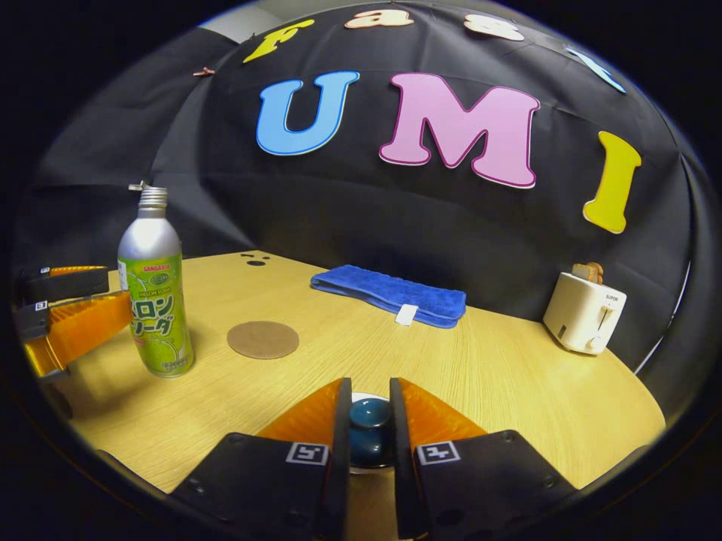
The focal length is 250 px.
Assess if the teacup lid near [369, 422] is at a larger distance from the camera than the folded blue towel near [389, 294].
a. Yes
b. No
b. No

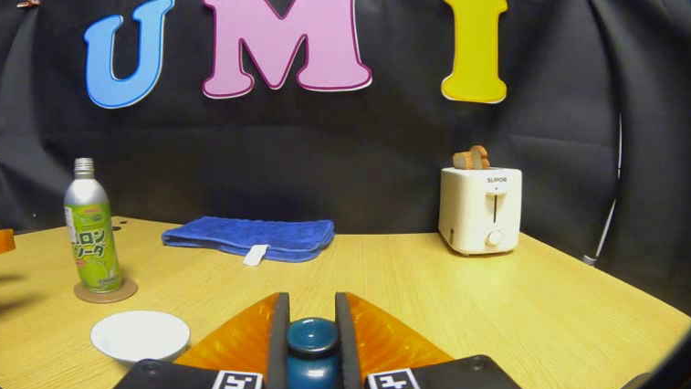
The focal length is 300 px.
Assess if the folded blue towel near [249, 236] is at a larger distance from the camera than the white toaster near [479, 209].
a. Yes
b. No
a. Yes

